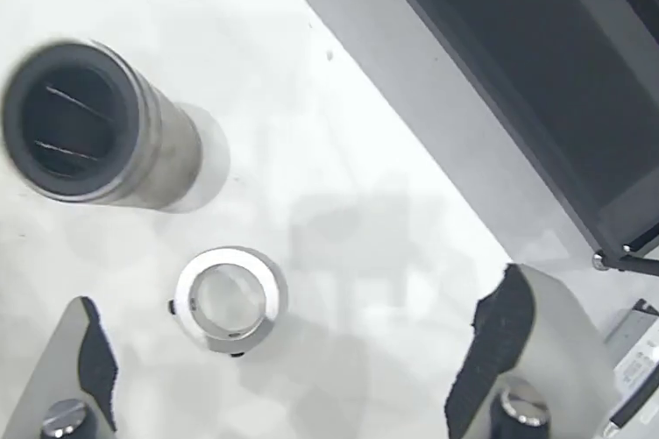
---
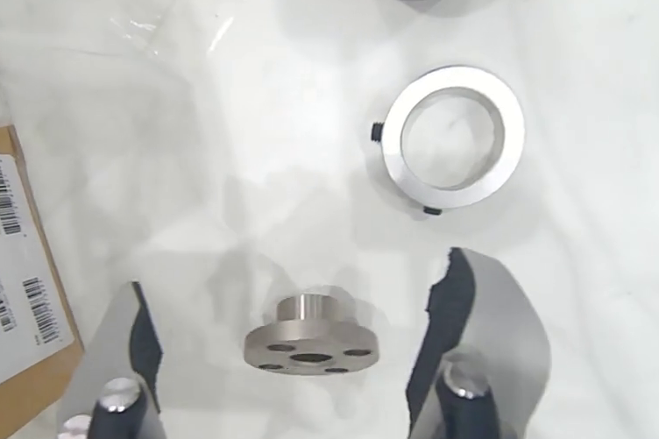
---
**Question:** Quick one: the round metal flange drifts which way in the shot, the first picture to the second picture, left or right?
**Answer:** right

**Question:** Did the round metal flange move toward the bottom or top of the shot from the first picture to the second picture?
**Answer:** top

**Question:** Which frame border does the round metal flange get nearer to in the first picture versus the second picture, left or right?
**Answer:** left

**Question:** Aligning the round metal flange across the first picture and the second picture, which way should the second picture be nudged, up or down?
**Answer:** down

